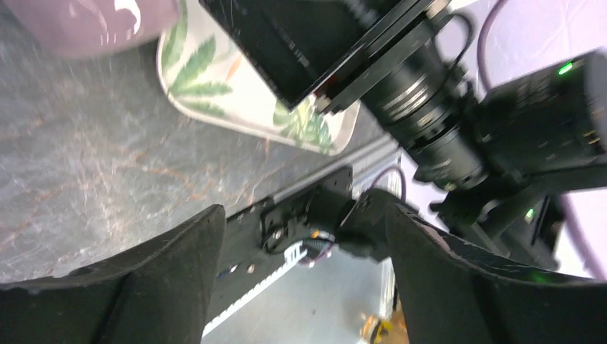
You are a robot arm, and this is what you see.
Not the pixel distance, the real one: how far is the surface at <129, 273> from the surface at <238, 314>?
37.1 centimeters.

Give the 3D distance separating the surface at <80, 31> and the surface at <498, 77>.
56.4 centimeters.

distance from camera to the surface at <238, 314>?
40.4 centimeters.

